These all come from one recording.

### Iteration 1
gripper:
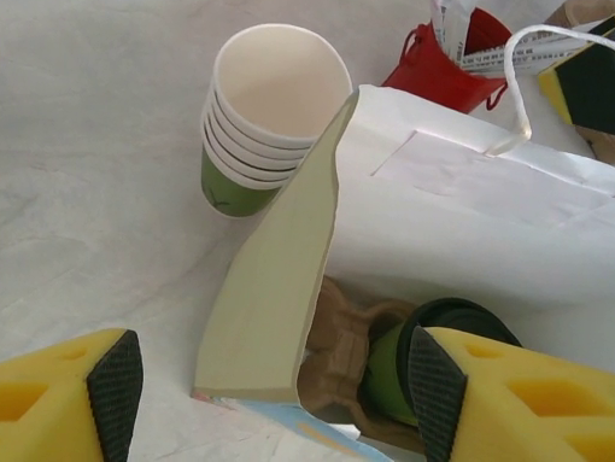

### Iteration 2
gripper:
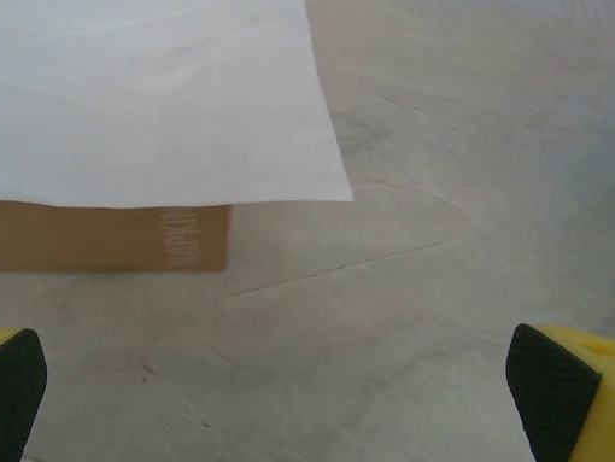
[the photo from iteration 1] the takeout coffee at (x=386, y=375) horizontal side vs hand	Right.
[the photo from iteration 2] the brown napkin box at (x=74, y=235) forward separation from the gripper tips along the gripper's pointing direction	2.7 inches.
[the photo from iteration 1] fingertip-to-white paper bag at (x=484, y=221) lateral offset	Right by 4.3 inches.
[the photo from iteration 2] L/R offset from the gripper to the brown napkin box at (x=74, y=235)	Left by 2.7 inches.
